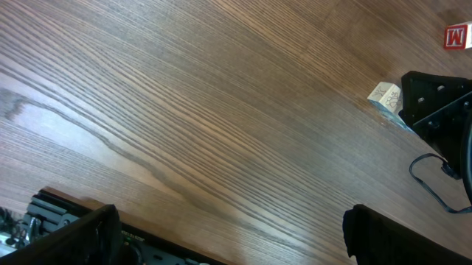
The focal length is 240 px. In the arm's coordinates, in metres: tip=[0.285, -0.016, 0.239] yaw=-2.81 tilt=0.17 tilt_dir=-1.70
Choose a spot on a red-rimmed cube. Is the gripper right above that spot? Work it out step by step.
Red-rimmed cube: at (458, 34)
Spot straight below the gripper: (222, 104)
Error right in the picture ≈ 0.312 m
Error up in the picture ≈ 0.096 m
Picture right, in the arm's axes = (cos(yaw), sin(yaw)) = (cos(-2.81), sin(-2.81)) = (-0.946, -0.326)
Picture up, in the arm's axes = (-sin(yaw), cos(yaw)) = (0.326, -0.946)
Move = error right · picture right + error up · picture up = 0.312 · (-0.946, -0.326) + 0.096 · (0.326, -0.946) = (-0.264, -0.193) m
Goal = tip + move = (0.285, -0.016) + (-0.264, -0.193) = (0.021, -0.209) m
Length of the move = √((-0.264)² + (-0.193)²) = 0.327 m
Lined up (within 0.02 m)? 0.327 ≥ 0.02, so no
